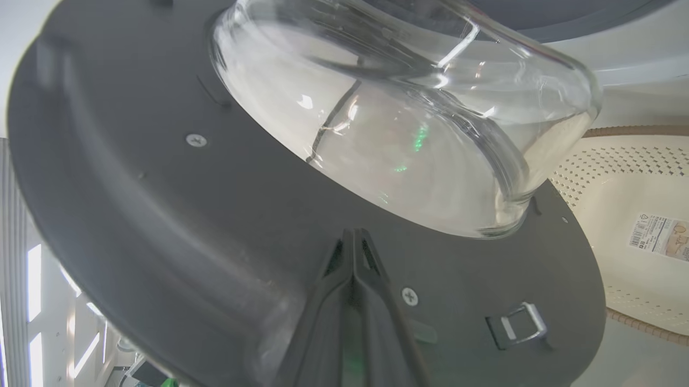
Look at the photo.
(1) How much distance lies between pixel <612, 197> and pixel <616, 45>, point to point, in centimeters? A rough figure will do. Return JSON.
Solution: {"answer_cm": 25}
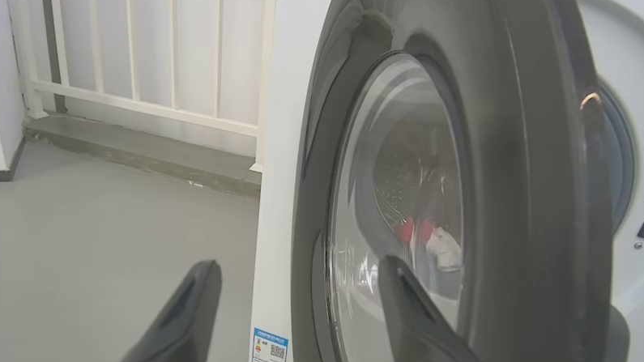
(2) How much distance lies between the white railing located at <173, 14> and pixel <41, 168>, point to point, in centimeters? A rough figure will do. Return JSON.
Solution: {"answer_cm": 77}
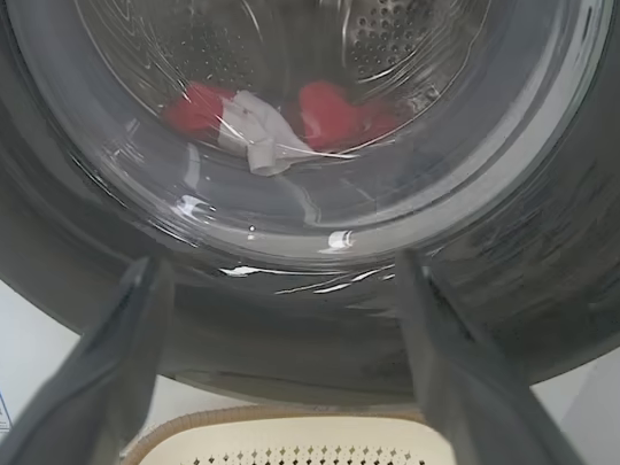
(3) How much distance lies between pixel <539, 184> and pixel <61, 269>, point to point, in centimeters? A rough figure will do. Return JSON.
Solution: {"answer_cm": 30}
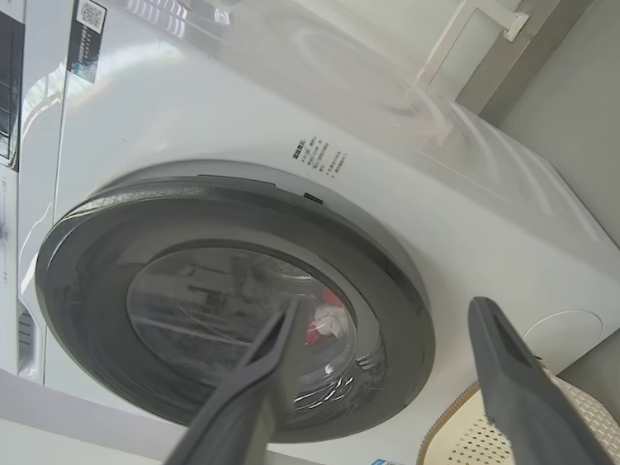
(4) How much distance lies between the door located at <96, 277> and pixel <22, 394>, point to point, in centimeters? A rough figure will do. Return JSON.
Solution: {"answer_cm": 152}
